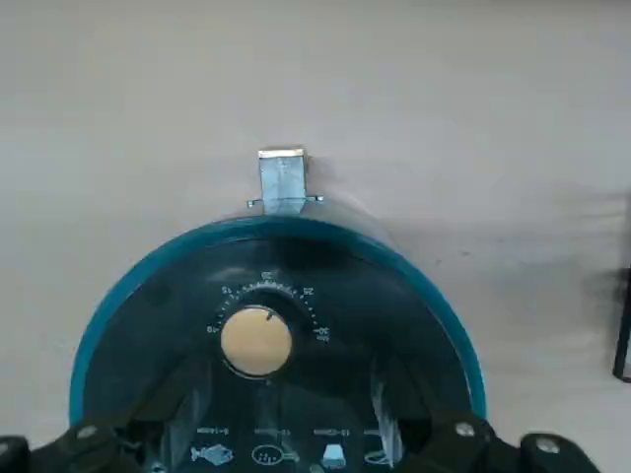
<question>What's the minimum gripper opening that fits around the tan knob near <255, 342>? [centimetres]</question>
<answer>2.9</answer>
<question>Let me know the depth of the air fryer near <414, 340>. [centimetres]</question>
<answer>18.0</answer>
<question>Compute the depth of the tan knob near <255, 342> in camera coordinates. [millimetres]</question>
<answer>161</answer>
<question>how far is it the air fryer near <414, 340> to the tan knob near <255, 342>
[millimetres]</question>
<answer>75</answer>
